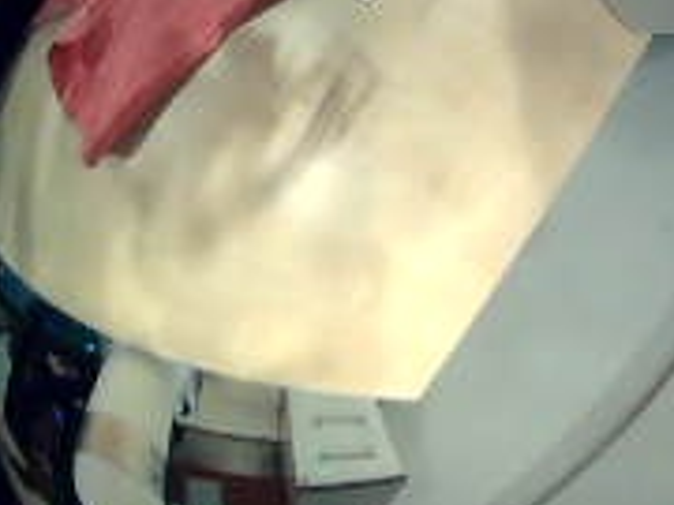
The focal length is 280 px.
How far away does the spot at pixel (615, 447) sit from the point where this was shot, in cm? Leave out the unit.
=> 30.1
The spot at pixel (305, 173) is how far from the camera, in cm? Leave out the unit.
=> 22.0
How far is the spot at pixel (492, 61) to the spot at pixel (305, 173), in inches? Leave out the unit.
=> 7.0
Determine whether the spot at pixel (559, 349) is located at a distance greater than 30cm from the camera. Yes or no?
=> Yes.
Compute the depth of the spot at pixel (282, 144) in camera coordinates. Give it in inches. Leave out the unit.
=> 8.3
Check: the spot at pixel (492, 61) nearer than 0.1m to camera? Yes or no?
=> No.
